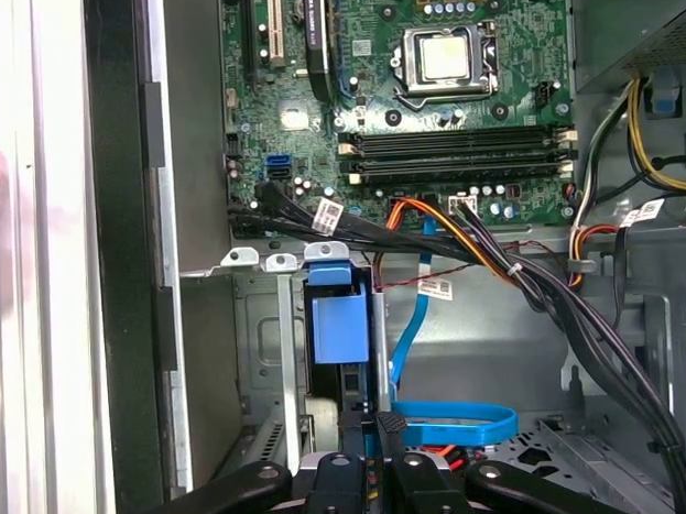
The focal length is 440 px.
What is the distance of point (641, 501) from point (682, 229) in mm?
137

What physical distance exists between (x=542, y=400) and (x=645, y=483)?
0.10m

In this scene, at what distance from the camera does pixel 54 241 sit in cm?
34.4

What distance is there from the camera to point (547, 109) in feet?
1.03

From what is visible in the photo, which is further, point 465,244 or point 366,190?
point 366,190

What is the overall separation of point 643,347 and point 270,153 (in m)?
0.30

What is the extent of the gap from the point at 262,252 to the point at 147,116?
6.76 inches

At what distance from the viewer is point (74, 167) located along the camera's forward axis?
1.128 feet

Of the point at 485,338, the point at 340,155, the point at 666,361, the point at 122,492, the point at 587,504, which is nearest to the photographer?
the point at 587,504

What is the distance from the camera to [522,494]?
9.5cm

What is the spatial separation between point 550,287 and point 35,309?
0.38 metres

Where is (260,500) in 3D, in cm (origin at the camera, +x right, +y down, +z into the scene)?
(-1.8, 5.3, 9.3)

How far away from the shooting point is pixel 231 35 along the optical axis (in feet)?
1.05

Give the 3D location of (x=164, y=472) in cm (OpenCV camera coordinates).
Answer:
(-6.7, 8.2, 16.2)

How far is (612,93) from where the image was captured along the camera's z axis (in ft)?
1.04

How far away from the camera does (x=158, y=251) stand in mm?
164

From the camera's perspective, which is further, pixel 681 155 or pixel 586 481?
pixel 681 155

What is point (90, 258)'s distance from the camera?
1.124 feet

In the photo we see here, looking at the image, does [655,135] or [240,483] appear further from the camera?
[655,135]

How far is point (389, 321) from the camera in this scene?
0.33 meters

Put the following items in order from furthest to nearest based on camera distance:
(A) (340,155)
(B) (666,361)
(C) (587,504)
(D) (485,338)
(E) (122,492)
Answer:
(D) (485,338) > (A) (340,155) > (B) (666,361) > (E) (122,492) > (C) (587,504)

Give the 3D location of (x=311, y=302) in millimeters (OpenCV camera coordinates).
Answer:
(-13, 18, 175)

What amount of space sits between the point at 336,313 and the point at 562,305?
14.0 centimetres
